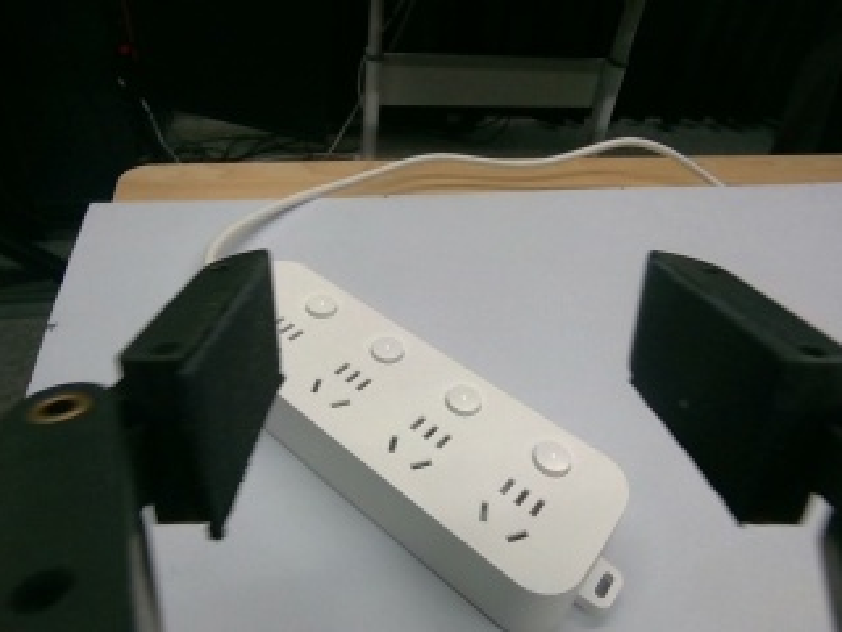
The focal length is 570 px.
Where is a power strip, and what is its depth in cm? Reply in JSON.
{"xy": [490, 493], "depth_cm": 20.5}
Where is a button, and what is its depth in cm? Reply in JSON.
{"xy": [548, 454], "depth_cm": 21.7}
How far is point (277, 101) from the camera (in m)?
1.879
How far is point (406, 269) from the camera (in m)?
0.367
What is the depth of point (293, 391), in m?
0.233
